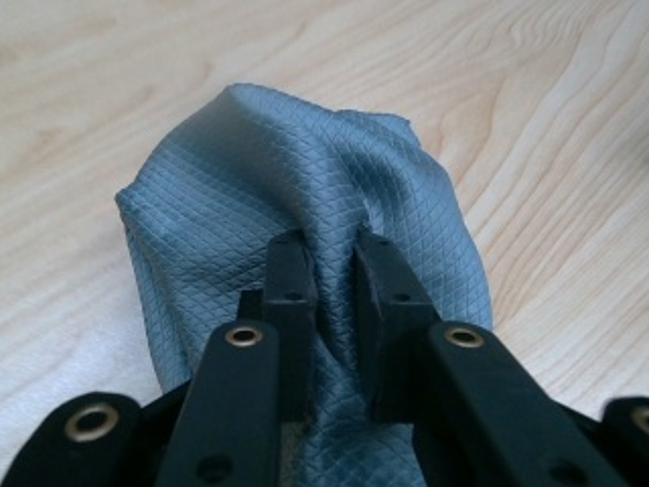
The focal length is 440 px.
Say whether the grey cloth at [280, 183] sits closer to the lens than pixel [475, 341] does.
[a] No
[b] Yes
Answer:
[a] No
